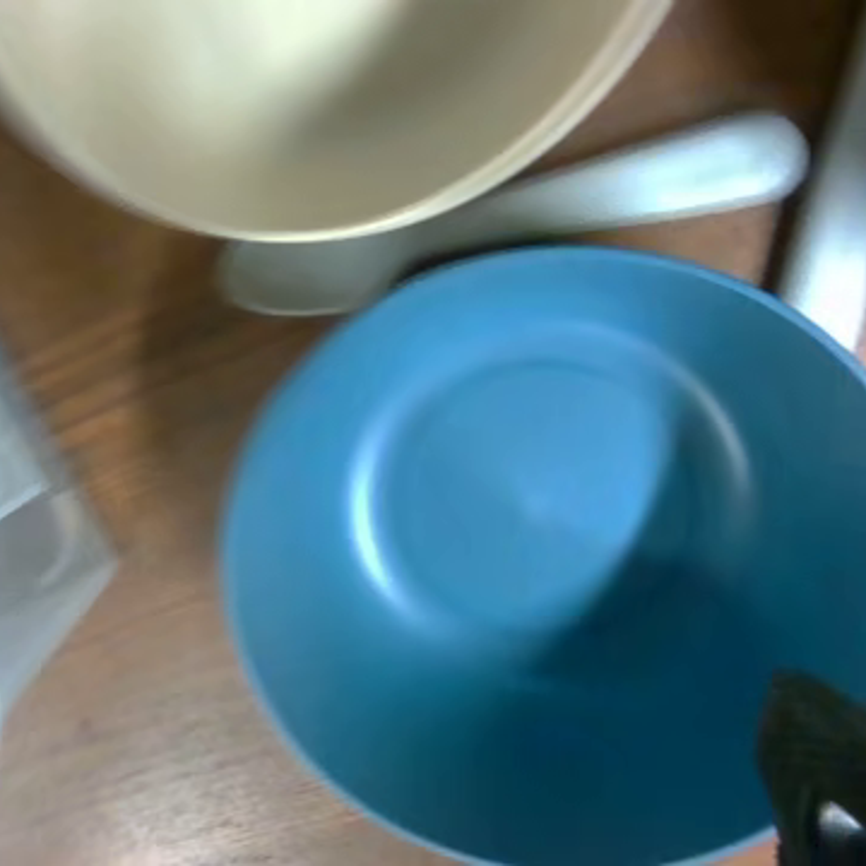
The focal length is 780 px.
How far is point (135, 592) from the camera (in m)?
0.292
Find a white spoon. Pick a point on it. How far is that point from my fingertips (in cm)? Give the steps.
Where the fingertips would meet: at (340, 716), depth ~ 9.5 cm
White spoon: at (725, 167), depth ~ 21.0 cm
Ahead = object depth - fingertip depth = 21.0 - 9.5 = 11.5 cm
Right of the fingertips ~ 10.4 cm
Down from the fingertips ~ -10.6 cm
Distance = sqrt(ahead**2 + right**2 + down**2) = sqrt(11.5**2 + 10.4**2 + (-10.6)**2) = 18.8 cm
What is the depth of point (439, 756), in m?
0.234
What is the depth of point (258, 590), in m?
0.215
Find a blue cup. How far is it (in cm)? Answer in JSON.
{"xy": [580, 506], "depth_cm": 24.8}
